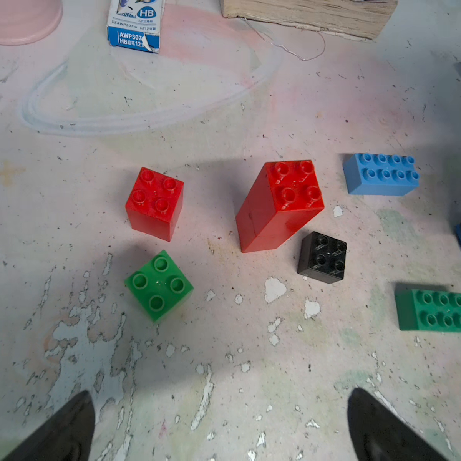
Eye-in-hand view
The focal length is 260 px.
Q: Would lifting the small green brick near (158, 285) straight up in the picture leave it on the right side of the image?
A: No.
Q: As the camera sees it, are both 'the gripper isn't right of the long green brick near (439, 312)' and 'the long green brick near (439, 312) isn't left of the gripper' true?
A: Yes.
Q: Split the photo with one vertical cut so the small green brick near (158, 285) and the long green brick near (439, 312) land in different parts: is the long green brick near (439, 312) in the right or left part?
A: Right.
